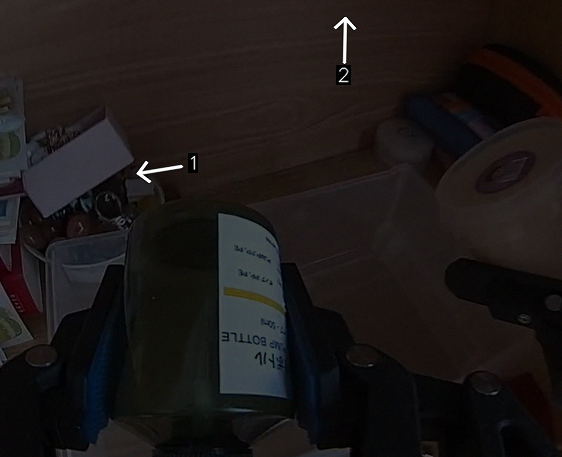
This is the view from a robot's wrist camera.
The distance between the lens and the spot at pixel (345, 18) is 337 millimeters.
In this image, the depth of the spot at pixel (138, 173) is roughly 295 millimeters.
